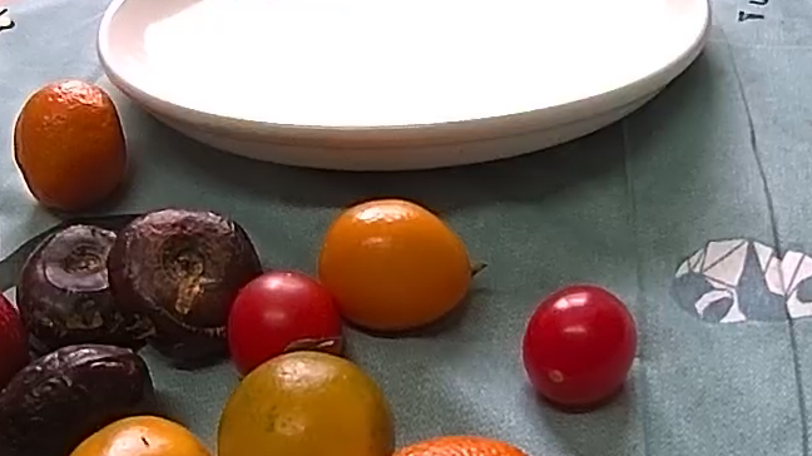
Prompt: Which side should I shove the red tomato at x=574, y=341 from, left or right, so it slides out of the frame across the more distant side edge?
Response: right

Prompt: Interpolating halfway from the cherry tomato at x=282, y=313 toward the red tomato at x=574, y=341, is the new point to the left or right of where you started?
Response: right

Prompt: Would the cherry tomato at x=282, y=313 be on the right or left hand side of a person facing the camera head-on?
Response: right

